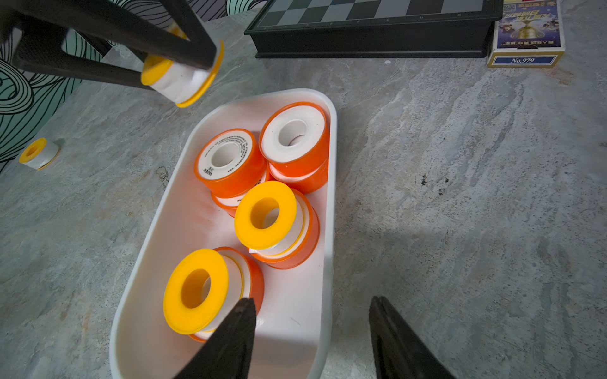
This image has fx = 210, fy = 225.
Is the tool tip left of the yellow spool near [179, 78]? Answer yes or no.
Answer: no
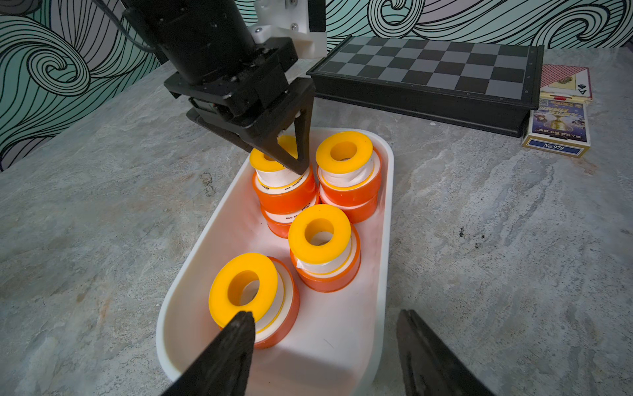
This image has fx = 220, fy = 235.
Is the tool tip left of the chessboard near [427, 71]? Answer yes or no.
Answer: yes
